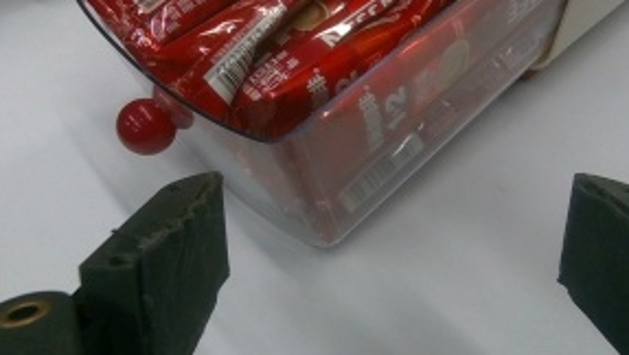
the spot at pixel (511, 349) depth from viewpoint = 129 mm
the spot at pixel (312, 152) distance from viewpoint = 111 mm
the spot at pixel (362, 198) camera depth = 141 mm
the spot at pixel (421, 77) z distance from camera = 123 mm
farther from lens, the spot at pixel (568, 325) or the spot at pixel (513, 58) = the spot at pixel (513, 58)
